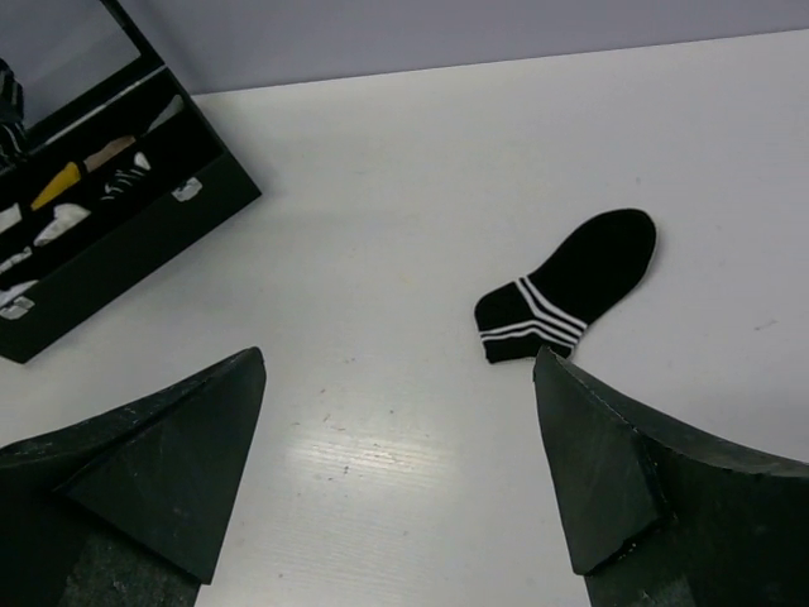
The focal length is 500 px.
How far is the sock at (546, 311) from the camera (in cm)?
45.7
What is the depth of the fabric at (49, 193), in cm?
63.7
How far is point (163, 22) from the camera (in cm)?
66.6
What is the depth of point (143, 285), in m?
0.600
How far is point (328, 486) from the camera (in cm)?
43.1
